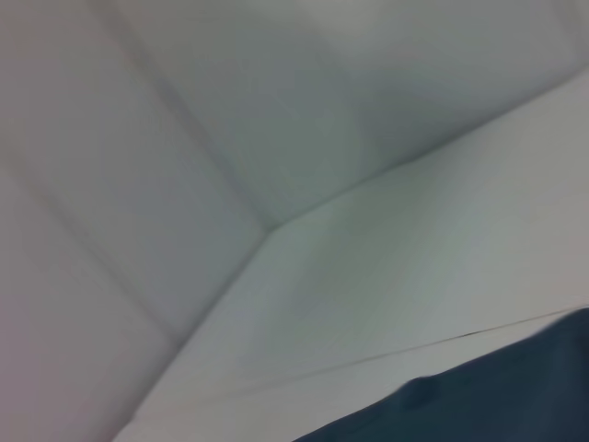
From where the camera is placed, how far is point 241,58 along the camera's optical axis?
3.875 feet

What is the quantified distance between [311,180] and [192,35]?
409 millimetres

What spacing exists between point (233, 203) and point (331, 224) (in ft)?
0.906

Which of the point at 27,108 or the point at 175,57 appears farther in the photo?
the point at 175,57

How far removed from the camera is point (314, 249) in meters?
1.121

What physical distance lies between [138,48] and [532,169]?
0.872 metres

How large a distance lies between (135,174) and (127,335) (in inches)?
12.98

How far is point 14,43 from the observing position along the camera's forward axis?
41.74 inches

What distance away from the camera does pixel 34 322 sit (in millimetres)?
994

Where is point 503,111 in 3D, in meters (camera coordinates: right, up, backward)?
(0.381, 0.208, -1.048)

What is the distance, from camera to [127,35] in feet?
4.006

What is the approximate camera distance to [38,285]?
1009 mm

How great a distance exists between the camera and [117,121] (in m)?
1.165

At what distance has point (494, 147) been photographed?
0.931 m

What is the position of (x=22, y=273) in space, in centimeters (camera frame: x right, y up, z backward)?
(-49.0, -8.8, -99.6)

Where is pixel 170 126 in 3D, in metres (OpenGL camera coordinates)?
(-0.288, 0.217, -1.250)

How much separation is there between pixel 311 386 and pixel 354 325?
0.102 meters

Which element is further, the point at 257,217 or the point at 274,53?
the point at 257,217

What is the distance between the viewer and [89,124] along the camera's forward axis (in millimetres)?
1125

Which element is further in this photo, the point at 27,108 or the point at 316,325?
the point at 27,108

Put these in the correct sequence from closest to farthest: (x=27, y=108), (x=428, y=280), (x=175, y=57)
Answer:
(x=428, y=280)
(x=27, y=108)
(x=175, y=57)

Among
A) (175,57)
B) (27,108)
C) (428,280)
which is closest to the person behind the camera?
(428,280)

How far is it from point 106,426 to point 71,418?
0.218 ft
